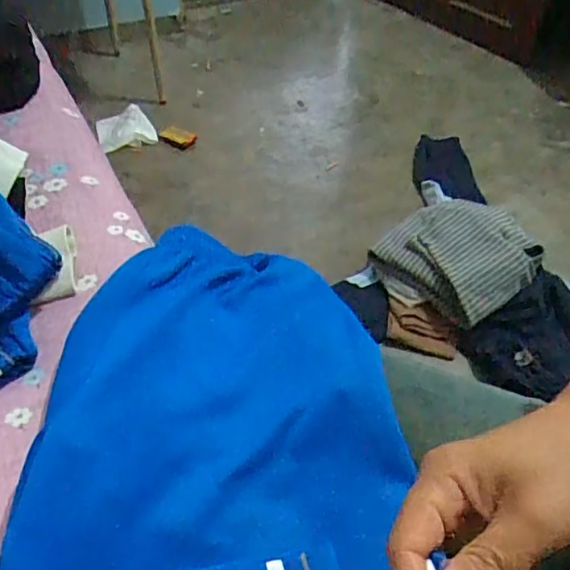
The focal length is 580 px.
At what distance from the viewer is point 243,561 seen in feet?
1.237

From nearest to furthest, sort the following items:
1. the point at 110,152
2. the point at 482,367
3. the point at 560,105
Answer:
1. the point at 482,367
2. the point at 110,152
3. the point at 560,105

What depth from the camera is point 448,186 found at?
1563 mm

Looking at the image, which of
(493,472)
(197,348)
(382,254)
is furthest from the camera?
(382,254)

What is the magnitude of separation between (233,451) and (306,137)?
1426mm

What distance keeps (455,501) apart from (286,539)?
0.172 metres

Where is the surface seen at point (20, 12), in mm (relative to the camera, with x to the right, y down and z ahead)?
(-400, -413, 874)

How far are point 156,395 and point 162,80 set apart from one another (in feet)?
5.968

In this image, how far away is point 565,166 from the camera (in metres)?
1.664

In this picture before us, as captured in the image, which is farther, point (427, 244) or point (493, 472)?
point (427, 244)

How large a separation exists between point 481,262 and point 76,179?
844 mm

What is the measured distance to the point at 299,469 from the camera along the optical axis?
42.5 centimetres

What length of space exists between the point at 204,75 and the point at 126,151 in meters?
0.550

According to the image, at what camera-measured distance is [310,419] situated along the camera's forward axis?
44.9 cm

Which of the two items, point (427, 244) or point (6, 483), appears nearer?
point (6, 483)

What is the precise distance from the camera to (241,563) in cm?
37.6

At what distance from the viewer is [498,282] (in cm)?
118.4

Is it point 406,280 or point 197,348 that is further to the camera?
point 406,280

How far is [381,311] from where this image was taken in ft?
3.943

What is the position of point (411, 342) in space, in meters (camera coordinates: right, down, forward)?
(0.257, 0.117, 1.172)

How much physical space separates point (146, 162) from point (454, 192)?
2.759ft

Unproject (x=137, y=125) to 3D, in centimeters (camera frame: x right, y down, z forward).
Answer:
(-43.2, -46.5, 168.8)

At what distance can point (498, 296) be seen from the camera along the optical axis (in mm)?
1175
